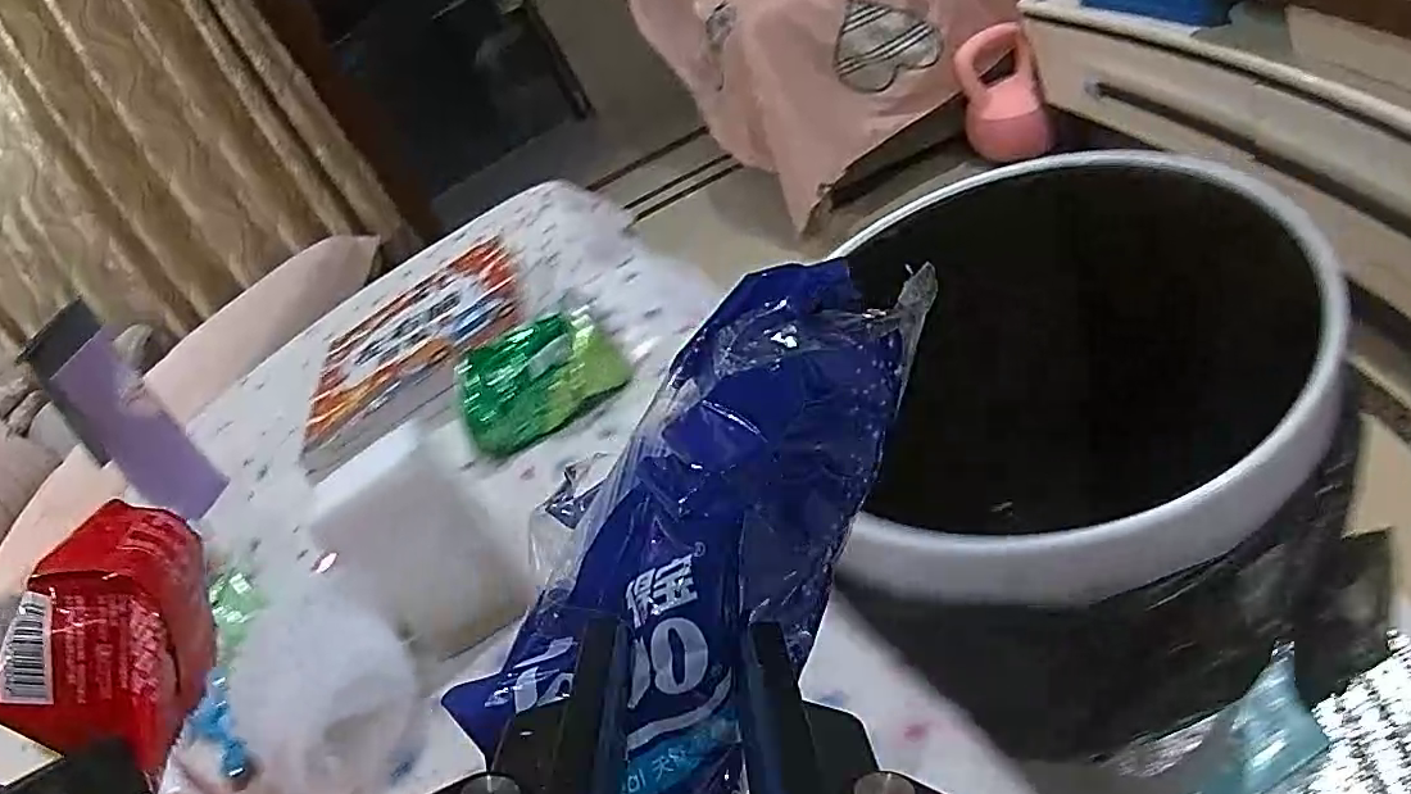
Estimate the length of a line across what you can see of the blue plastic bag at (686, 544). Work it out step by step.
Real span: about 4.1 cm
Endpoints: (593, 503), (824, 606)
Span in the image = sqrt((824 - 593)^2 + (606 - 503)^2) = 253 px
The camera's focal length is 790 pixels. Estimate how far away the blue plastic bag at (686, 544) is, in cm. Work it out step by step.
Depth = focal length * real span / span in the image = 790 * 4.1 / 253 = 12.8 cm
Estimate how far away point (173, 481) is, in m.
0.511
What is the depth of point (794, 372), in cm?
12.1
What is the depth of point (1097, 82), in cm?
102.9
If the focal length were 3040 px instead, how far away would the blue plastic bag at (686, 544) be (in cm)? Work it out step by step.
Depth = focal length * real span / span in the image = 3040 * 4.1 / 253 = 49.3 cm
